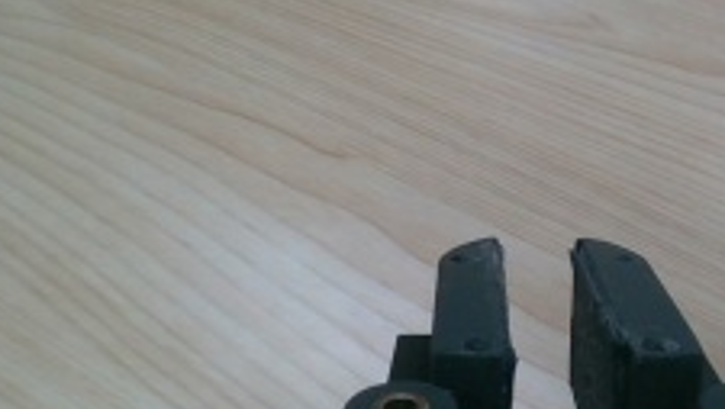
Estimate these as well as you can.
Question: Judging by depth only, is pixel (294, 239) nearer to the viewer than pixel (153, 136)?
Answer: yep

Question: Which has more distance from the camera: pixel (82, 101) or pixel (491, 381)?
Answer: pixel (82, 101)

Question: Distance of pixel (153, 136) relative to pixel (294, 239)? In cm, please. Number only.
Answer: 6.5

Question: What's the z-distance of pixel (359, 98) from the camera? In cm, please. Number only.
Answer: 23.0

